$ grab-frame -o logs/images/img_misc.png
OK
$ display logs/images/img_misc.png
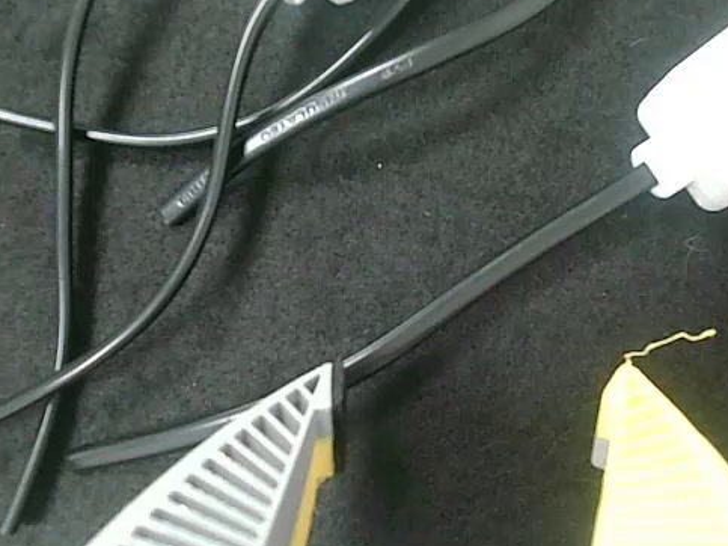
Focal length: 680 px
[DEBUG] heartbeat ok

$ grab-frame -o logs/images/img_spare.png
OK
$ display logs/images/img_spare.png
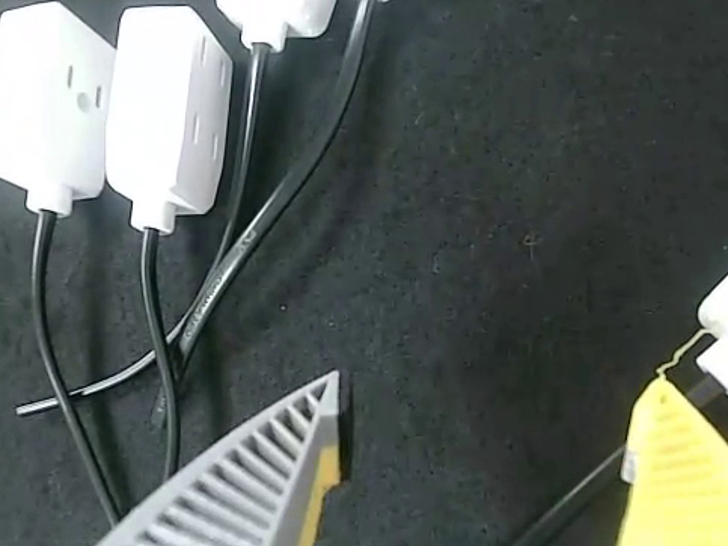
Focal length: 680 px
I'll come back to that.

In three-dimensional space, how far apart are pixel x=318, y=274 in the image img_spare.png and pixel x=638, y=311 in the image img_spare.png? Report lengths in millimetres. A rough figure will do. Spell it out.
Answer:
Eighty-five millimetres.
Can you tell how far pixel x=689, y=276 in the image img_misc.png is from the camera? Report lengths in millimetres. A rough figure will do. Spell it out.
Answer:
One hundred forty-five millimetres.
